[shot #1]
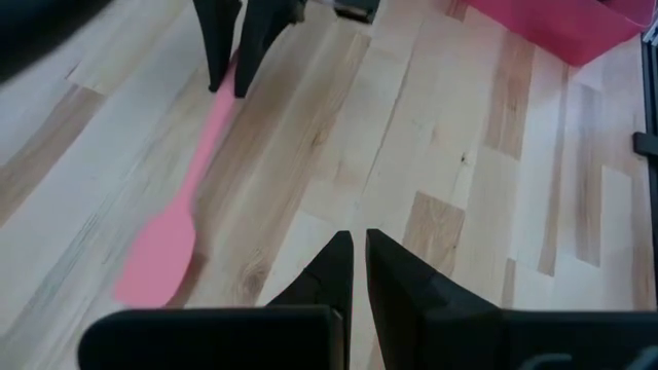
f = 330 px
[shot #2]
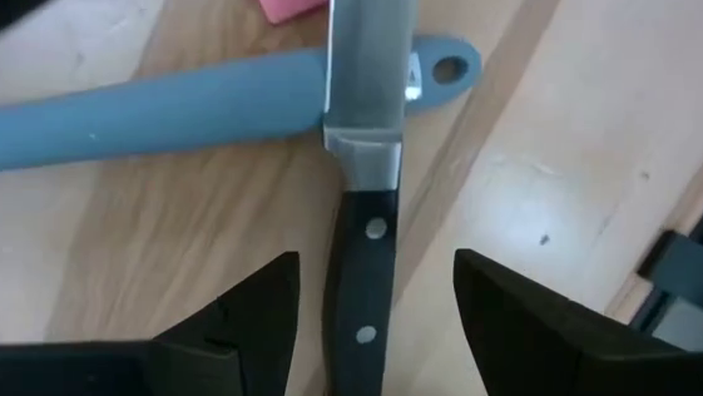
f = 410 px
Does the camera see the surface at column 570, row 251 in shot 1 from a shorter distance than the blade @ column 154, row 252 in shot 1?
No.
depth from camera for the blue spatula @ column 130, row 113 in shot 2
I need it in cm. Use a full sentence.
The distance between the camera and the blue spatula @ column 130, row 113 in shot 2 comes out to 9.4 centimetres.
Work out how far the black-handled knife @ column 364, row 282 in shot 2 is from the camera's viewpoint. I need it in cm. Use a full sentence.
From where the picture was taken, the black-handled knife @ column 364, row 282 in shot 2 is about 11.6 centimetres away.
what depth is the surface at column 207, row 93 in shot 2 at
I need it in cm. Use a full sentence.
Relative to the camera, the surface at column 207, row 93 in shot 2 sits at a depth of 9.8 centimetres.
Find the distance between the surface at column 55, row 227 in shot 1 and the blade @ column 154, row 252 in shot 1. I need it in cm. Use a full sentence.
Between the surface at column 55, row 227 in shot 1 and the blade @ column 154, row 252 in shot 1, the distance is 6.9 centimetres.
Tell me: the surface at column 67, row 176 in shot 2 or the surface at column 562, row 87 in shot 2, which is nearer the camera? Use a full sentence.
Looking at the surface at column 67, row 176 in shot 2 and the surface at column 562, row 87 in shot 2, what sits nearer the lens is the surface at column 67, row 176 in shot 2.
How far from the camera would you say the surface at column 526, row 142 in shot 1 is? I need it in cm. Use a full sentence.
The surface at column 526, row 142 in shot 1 is at a depth of 32.8 centimetres.
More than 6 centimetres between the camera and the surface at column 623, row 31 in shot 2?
Yes.
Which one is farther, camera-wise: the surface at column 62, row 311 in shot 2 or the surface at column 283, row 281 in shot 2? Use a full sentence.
For the surface at column 62, row 311 in shot 2 versus the surface at column 283, row 281 in shot 2, the deeper object is the surface at column 62, row 311 in shot 2.
